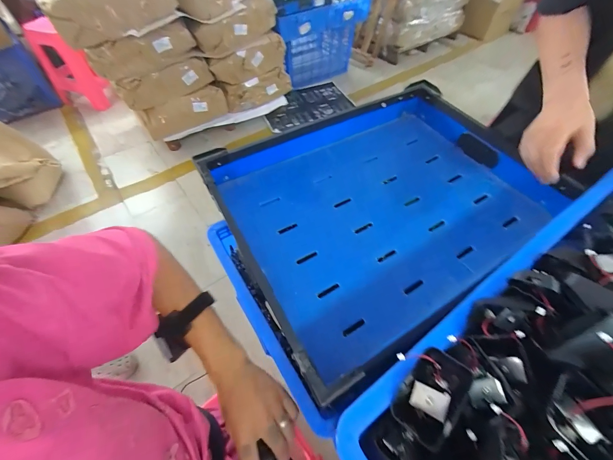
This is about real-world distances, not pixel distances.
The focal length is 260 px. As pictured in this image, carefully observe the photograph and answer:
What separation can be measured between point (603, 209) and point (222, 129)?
1.908 m

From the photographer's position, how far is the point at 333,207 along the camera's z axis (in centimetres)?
56.4

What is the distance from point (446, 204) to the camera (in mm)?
583

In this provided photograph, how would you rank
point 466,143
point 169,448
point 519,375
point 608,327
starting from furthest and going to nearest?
point 466,143 → point 169,448 → point 519,375 → point 608,327

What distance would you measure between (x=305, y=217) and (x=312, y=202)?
1.64 inches

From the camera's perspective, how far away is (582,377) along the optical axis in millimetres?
223

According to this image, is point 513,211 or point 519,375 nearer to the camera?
point 519,375

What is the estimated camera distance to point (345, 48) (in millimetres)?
2404

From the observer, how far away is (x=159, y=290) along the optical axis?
369mm

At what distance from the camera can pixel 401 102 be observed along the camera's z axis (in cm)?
69.4

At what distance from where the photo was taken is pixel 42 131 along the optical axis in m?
1.870

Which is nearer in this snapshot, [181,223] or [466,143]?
[466,143]

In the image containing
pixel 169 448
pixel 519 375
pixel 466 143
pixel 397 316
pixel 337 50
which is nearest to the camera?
pixel 519 375

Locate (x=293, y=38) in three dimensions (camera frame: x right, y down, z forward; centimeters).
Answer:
(-9.0, -134.7, 185.8)

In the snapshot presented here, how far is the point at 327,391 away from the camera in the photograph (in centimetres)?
31.6

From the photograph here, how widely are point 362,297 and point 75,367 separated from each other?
0.384 metres

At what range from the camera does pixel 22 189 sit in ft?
4.657

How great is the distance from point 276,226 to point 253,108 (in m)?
1.650

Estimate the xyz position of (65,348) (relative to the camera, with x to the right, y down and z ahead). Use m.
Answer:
(-0.216, 0.106, 0.237)

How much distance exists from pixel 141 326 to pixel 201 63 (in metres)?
1.688

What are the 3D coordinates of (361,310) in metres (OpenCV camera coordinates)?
(0.094, 0.137, 0.449)

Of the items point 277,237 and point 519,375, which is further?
point 277,237

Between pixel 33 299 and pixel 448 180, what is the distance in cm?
70.5
